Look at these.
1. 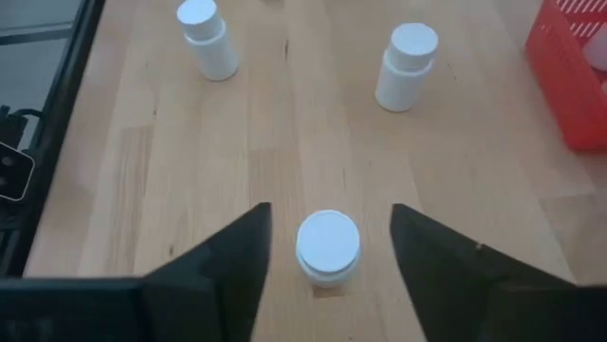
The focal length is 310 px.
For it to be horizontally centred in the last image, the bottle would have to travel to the left.
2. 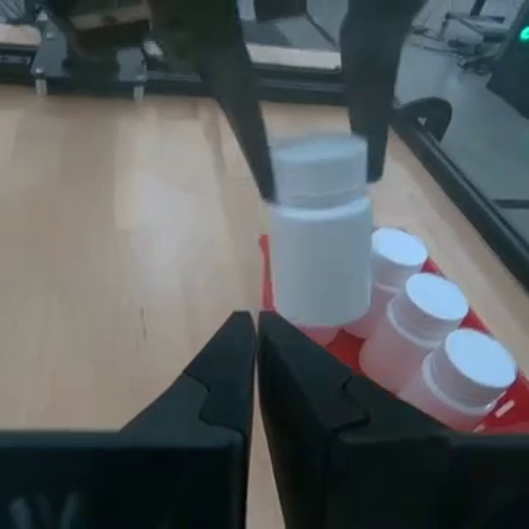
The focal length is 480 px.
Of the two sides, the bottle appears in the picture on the right.
